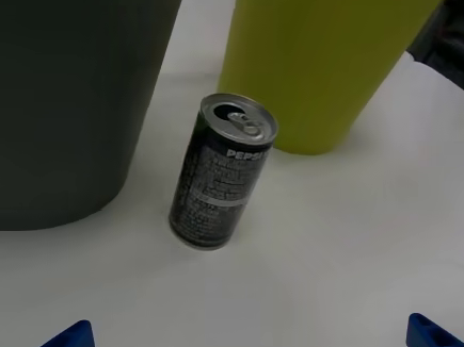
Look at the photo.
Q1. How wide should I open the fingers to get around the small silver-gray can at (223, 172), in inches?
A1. Maybe 2.0 inches.

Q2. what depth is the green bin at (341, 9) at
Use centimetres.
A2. Approximately 33.3 centimetres.

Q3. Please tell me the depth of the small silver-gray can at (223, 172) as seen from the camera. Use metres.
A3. 0.267 metres.

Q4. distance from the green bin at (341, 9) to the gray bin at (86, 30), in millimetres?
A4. The distance is about 218 millimetres.

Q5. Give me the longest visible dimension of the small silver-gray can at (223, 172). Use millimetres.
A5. I'd put the small silver-gray can at (223, 172) at 115 millimetres.

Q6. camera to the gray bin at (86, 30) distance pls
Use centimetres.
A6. Estimated at 19.2 centimetres.

